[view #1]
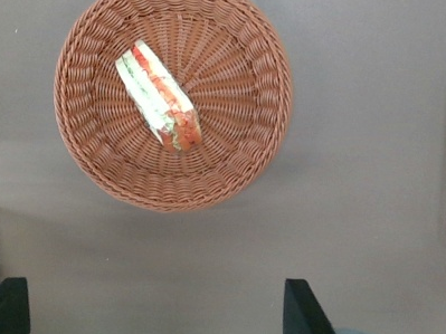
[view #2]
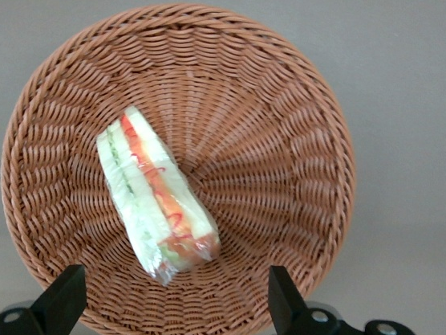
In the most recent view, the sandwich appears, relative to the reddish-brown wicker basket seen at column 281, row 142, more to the left.
